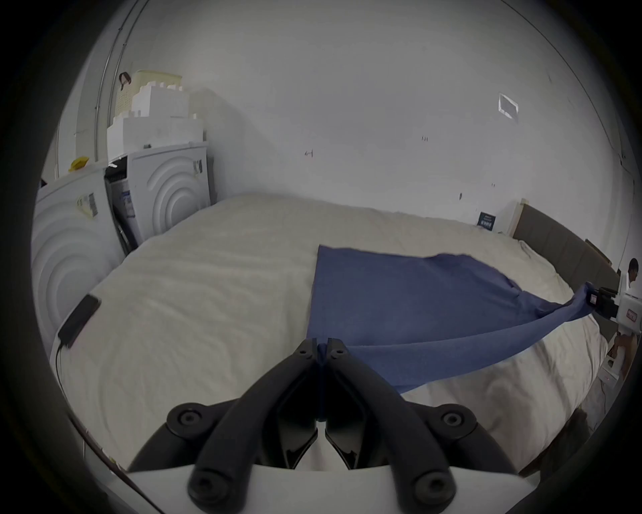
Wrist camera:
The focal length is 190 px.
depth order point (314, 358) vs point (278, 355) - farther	Point (278, 355)
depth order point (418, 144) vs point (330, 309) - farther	Point (418, 144)
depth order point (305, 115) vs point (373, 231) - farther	Point (305, 115)
